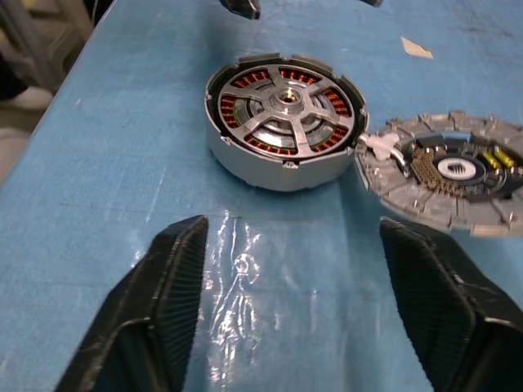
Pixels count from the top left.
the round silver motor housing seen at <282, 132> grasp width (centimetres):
9
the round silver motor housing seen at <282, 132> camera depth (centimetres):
18
